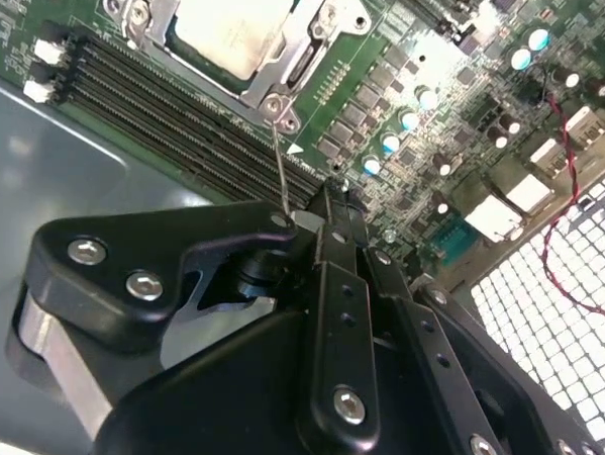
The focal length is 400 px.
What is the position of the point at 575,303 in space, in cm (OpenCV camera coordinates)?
(10.2, 2.8, 14.6)

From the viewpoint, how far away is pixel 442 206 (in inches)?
8.07

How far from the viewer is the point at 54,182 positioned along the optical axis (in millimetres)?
211

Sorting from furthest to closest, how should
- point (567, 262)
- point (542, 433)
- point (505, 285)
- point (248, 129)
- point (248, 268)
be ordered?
point (248, 129) > point (505, 285) > point (567, 262) > point (248, 268) > point (542, 433)

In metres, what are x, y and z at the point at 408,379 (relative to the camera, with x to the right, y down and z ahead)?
(0.022, 0.031, 0.081)

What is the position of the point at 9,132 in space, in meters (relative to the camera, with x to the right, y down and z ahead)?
(-0.146, -0.047, 0.200)

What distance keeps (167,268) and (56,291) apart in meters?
0.02

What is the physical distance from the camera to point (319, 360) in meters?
0.07

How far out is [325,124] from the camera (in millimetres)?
199

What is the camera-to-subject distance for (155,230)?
3.30 inches

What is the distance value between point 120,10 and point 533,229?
0.692ft

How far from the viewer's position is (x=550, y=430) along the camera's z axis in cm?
8.0

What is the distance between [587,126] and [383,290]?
5.52 inches

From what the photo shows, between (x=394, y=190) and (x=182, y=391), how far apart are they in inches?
6.89

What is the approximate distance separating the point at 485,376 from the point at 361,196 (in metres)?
0.13

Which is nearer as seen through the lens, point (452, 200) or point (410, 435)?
point (410, 435)

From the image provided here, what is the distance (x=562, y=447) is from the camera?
0.252ft

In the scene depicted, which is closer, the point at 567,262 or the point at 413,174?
the point at 567,262

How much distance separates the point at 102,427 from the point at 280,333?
35 mm

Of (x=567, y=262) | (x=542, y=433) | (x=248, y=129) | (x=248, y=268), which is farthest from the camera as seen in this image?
(x=248, y=129)

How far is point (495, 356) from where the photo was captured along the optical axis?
98mm

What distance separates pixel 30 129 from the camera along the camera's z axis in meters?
0.20

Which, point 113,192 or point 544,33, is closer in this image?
point 544,33
